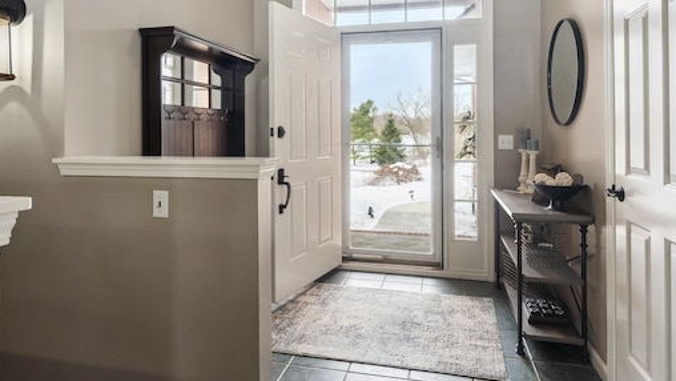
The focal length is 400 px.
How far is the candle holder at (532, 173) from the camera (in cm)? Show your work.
Edge pixels: (533, 150), (532, 191)
True span ~ 30.0 cm
Span in pixels = sqrt((533 - 532)**2 + (191 - 150)**2) = 41 px
Distance from the camera = focal length * true span / span in pixels = 400 * 30.0 / 41 = 292.7 cm
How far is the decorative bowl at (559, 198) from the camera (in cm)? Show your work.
Edge pixels: (533, 185), (587, 186)
True span ~ 28.8 cm
Span in pixels = sqrt((587 - 533)**2 + (186 - 185)**2) = 54 px
Distance from the camera = focal length * true span / span in pixels = 400 * 28.8 / 54 = 213.3 cm
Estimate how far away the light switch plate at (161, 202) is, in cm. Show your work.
Edge pixels: (160, 190), (160, 218)
True span ~ 12.1 cm
Span in pixels = 218 - 190 = 28 px
Distance from the camera = focal length * true span / span in pixels = 400 * 12.1 / 28 = 172.9 cm
